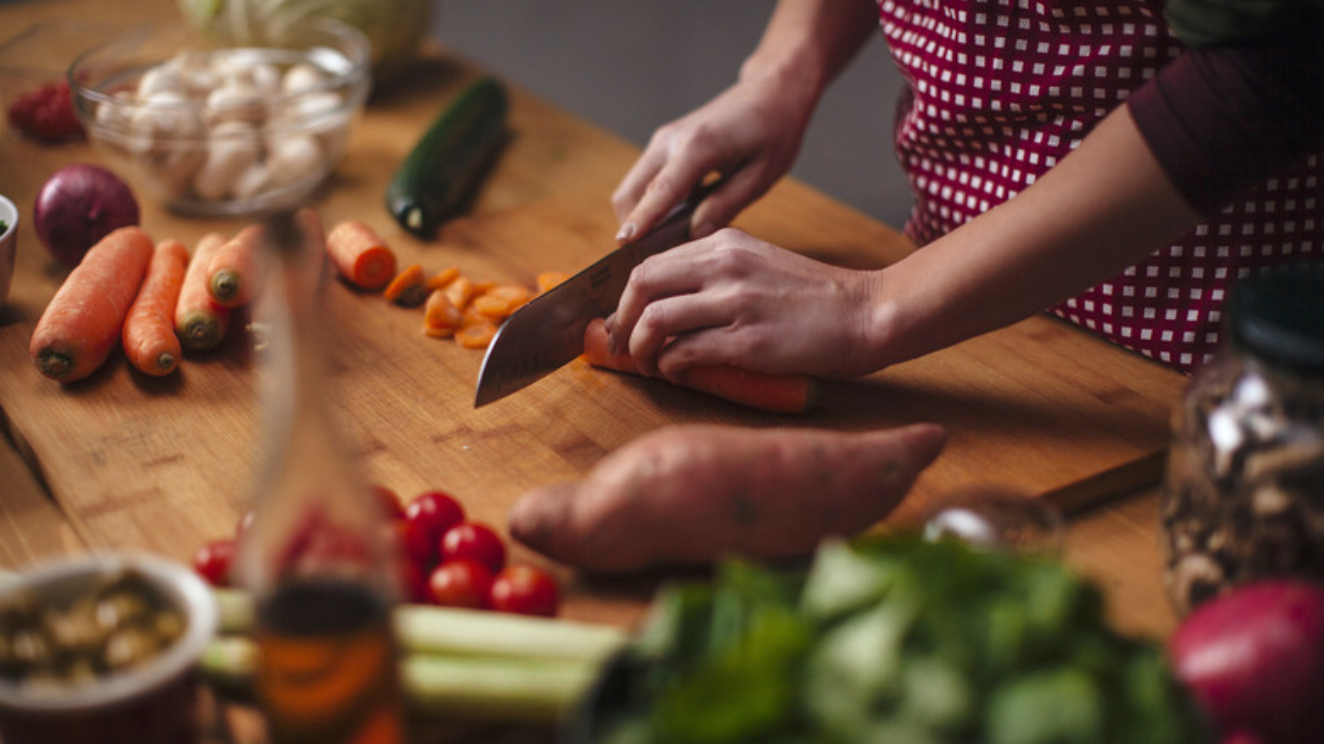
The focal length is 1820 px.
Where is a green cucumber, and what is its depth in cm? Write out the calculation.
Location: (448, 158)
Edges: (403, 226), (501, 85)
Span in pixels = √((501 − 403)² + (226 − 85)²) = 172 px
Physical span ≈ 12.5 cm
Distance = focal length × physical span / span in pixels = 1820 × 12.5 / 172 = 132.3 cm
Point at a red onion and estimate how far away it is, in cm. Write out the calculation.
Location: (82, 209)
Edges: (39, 238), (123, 182)
Span in pixels = √((123 − 39)² + (238 − 182)²) = 101 px
Physical span ≈ 6.6 cm
Distance = focal length × physical span / span in pixels = 1820 × 6.6 / 101 = 118.9 cm
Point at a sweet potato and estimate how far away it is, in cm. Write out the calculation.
Location: (722, 496)
Edges: (511, 530), (936, 456)
Span in pixels = √((936 − 511)² + (530 − 456)²) = 431 px
Physical span ≈ 21.2 cm
Distance = focal length × physical span / span in pixels = 1820 × 21.2 / 431 = 89.5 cm
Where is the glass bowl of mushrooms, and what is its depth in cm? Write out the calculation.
Location: (224, 114)
Edges: (78, 118), (360, 111)
Span in pixels = √((360 − 78)² + (118 − 111)²) = 282 px
Physical span ≈ 20.1 cm
Distance = focal length × physical span / span in pixels = 1820 × 20.1 / 282 = 129.7 cm
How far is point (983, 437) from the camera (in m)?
1.016
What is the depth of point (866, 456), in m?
0.901
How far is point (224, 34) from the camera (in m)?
1.478
